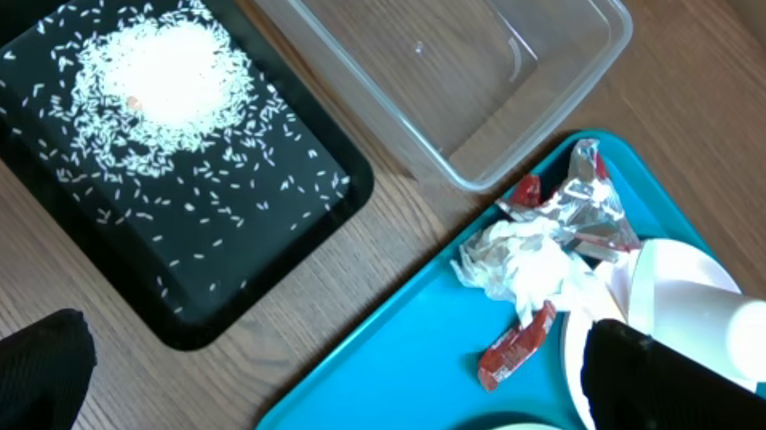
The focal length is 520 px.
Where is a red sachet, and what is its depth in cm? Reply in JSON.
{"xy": [520, 342], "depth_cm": 40.8}
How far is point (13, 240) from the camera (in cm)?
36.5
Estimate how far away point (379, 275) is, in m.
0.414
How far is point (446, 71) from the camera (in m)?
0.446
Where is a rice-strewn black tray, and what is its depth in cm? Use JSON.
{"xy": [197, 222], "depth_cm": 38.8}
